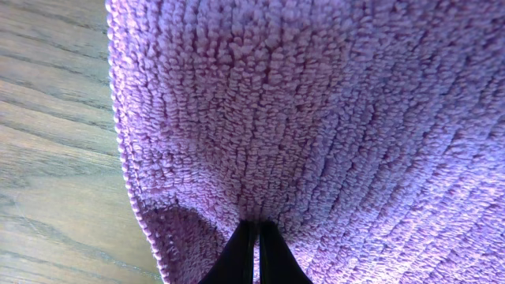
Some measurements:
Sideways and up-down adjustment to point the claw at the purple cloth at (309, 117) in metres?
0.016 m to the right / 0.048 m up
